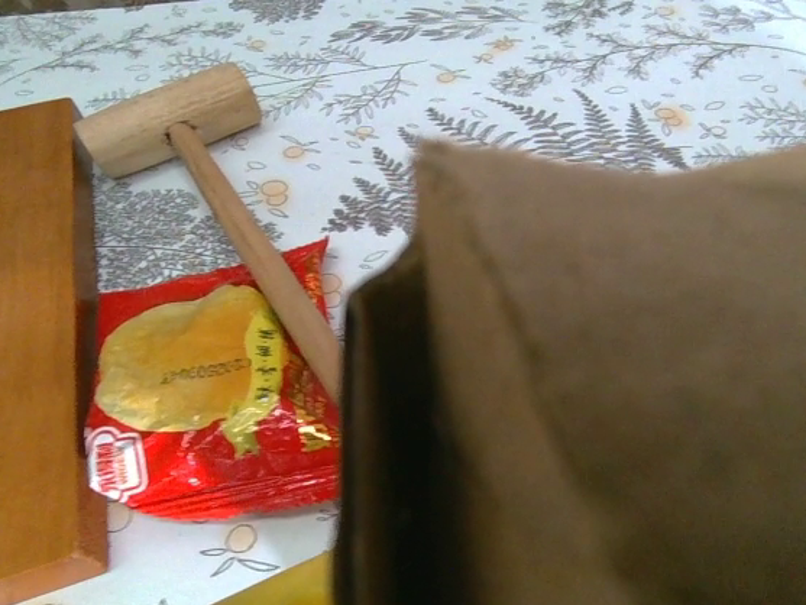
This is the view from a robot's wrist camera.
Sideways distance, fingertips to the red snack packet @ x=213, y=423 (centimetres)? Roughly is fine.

6 cm to the left

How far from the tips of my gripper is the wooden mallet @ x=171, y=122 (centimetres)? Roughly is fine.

22 cm

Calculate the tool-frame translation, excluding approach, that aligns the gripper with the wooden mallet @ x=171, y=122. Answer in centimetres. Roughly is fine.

10 cm to the left / 5 cm up

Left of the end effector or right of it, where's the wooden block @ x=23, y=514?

left

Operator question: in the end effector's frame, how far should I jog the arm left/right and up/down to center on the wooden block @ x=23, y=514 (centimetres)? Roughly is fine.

11 cm to the left / 3 cm down

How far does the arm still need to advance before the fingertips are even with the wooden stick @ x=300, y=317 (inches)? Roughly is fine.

4 in

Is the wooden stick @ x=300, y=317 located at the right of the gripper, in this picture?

no

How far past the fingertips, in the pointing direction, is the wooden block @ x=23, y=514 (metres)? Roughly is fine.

0.04 m

